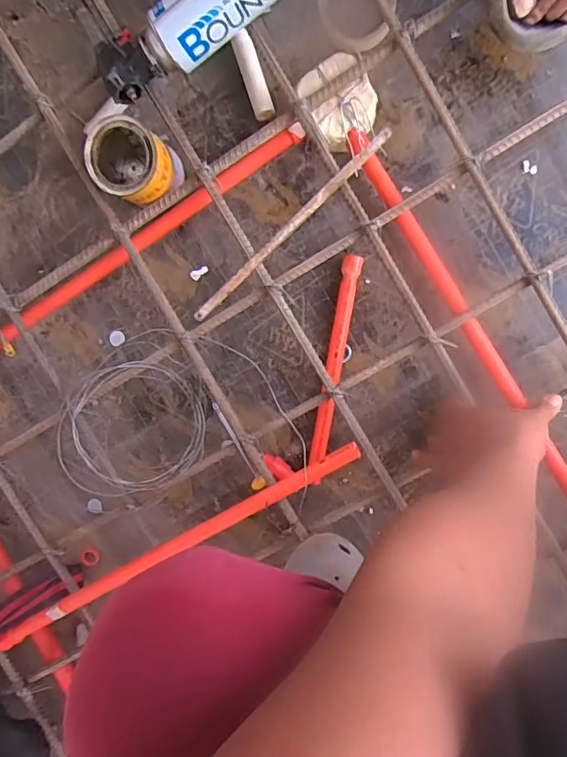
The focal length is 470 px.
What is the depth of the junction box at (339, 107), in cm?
58.2
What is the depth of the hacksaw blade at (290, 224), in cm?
56.6
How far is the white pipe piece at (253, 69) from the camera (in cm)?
60.4
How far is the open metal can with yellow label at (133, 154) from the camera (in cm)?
58.8
